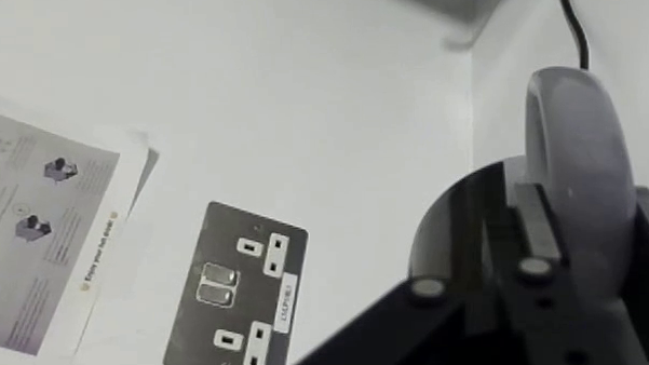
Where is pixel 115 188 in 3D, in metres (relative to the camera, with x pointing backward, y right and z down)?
(-0.590, -0.155, 0.004)

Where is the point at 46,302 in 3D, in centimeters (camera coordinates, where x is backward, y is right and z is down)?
(-52.4, -17.9, 7.8)

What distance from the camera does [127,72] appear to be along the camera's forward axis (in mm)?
656

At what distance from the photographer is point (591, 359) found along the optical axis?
9.2 centimetres

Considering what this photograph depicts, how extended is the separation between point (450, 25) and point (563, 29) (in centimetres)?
23.9

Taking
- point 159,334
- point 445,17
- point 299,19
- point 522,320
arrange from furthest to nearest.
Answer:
1. point 445,17
2. point 299,19
3. point 159,334
4. point 522,320

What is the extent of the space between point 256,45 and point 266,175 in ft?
0.502

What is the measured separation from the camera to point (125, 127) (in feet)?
2.046

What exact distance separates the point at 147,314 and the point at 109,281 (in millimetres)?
35

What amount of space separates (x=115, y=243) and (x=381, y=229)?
0.737 ft

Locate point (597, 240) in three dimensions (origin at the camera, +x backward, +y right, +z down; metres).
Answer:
(-0.145, 0.055, 0.012)

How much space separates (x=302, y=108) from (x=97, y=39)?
0.186 m

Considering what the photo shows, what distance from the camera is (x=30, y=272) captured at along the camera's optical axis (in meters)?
0.531

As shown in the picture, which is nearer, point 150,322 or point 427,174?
point 150,322

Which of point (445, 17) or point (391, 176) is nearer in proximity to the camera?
point (391, 176)

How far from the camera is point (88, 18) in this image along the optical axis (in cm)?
67.2

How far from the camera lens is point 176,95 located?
66.2 cm

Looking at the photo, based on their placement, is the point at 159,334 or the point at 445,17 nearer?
the point at 159,334

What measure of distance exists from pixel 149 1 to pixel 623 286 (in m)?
0.636

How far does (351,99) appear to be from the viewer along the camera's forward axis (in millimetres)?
743

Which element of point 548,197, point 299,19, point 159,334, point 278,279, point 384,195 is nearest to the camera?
point 548,197

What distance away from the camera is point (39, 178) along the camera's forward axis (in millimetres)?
572

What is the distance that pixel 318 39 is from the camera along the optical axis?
2.549ft
